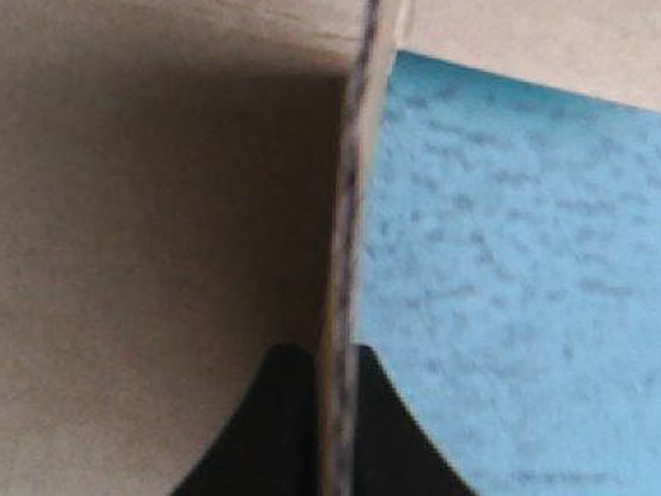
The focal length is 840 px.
[INFO] the surface at 50,69 depth from viewpoint: 163 mm
[INFO] range to the surface at 160,452: 188 mm
[INFO] the surface at 35,105 camera distance: 164 mm
[INFO] lens-to-surface at 399,43 distance: 179 mm
